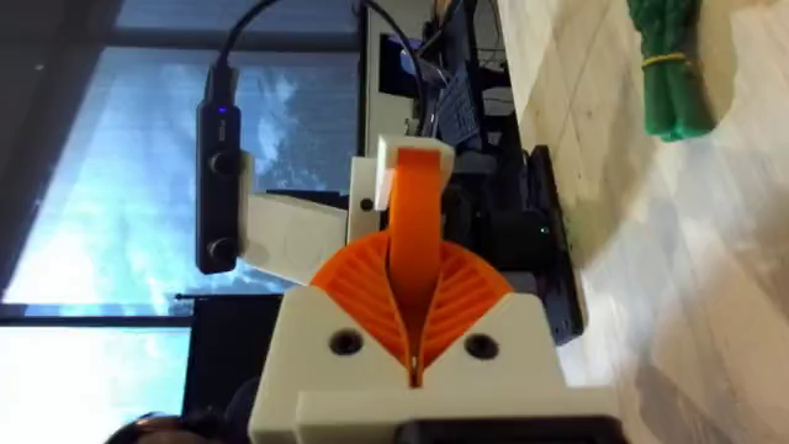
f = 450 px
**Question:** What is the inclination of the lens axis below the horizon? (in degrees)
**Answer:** 3

